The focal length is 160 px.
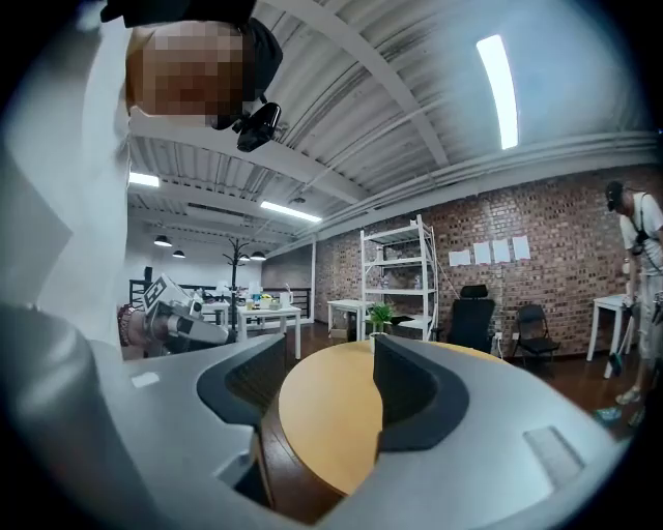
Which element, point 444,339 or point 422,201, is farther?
point 422,201

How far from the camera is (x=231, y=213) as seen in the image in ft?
11.51

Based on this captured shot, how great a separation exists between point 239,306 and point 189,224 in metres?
3.75

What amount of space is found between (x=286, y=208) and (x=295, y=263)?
2991mm

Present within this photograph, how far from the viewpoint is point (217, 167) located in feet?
7.10

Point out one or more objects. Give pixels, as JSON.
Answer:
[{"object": "table", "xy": [322, 414]}]

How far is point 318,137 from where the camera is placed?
178.5 cm

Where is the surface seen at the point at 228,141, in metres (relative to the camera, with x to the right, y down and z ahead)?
(-1.239, -1.434, 1.418)

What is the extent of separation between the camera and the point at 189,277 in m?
4.02

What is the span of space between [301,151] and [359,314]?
2.75 metres

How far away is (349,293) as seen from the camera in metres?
3.52

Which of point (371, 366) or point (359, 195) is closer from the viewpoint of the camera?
point (371, 366)

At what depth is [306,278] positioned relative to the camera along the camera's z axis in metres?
4.94

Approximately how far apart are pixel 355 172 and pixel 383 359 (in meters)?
2.96

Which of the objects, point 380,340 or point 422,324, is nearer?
point 380,340

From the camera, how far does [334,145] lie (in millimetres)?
1937

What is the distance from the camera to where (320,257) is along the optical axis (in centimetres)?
453.1

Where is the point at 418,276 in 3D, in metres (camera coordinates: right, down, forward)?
(1.233, 0.246, 2.035)
